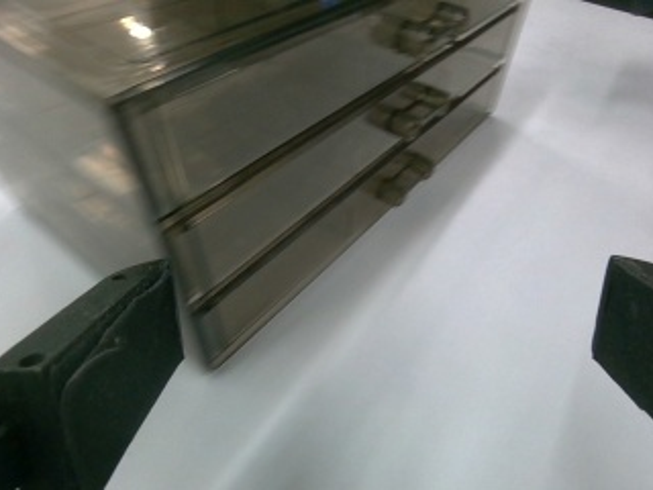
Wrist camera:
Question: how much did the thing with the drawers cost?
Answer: i can't tell its price from a photo.

Question: How far is the box seen at (300, 154) from where the picture was taken? (Unit: cm) Number only.
Answer: 14.0

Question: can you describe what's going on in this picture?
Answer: a see-through, smoky brownish unit with three stacked drawers sits on a white surface, each drawer having a handle on the front. dark gripper fingers poke in from the left and right edges. the image is a bit blurry.

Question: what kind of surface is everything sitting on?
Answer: a plain white surface

Question: Check if point (531, 23) is closer to camera than point (292, 156).
Answer: No.

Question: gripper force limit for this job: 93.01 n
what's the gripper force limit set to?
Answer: 93.01 n

Question: Find the real distance, not the image one, between the box seen at (300, 154) and point (560, 307). (Unit: cm) Number only.
Answer: 13.0

